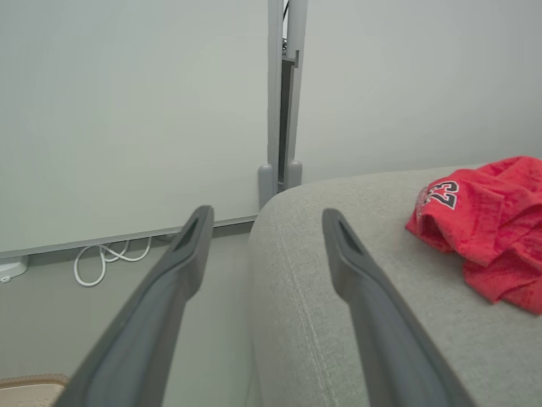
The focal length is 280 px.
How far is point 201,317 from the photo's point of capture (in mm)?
619

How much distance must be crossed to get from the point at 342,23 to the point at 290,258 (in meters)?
0.51

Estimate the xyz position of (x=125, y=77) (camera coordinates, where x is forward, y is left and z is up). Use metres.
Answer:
(0.517, 0.279, 0.242)

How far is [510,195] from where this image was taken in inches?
9.22

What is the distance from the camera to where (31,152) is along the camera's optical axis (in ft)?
1.80

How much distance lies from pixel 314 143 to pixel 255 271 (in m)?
0.43

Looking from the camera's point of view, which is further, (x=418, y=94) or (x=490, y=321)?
(x=418, y=94)

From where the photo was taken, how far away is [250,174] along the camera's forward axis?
0.71 m

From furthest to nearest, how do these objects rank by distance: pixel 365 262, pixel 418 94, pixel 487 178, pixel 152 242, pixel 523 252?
1. pixel 152 242
2. pixel 418 94
3. pixel 487 178
4. pixel 523 252
5. pixel 365 262

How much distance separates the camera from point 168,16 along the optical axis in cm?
48.1

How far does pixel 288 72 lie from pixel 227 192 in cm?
32.5

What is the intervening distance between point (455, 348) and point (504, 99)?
0.85 meters

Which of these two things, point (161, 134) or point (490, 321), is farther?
point (161, 134)

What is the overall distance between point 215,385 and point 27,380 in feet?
0.96

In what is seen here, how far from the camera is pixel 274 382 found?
0.892 feet

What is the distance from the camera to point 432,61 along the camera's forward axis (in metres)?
0.64

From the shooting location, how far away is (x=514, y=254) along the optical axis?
22.3 centimetres

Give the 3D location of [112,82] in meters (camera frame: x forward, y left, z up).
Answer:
(0.517, 0.306, 0.232)

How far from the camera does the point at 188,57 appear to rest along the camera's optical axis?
526 mm

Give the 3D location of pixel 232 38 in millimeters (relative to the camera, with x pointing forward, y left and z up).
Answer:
(526, 75, 321)

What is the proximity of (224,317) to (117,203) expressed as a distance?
37.4 centimetres

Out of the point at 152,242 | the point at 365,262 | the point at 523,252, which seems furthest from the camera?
the point at 152,242

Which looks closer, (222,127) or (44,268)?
(222,127)
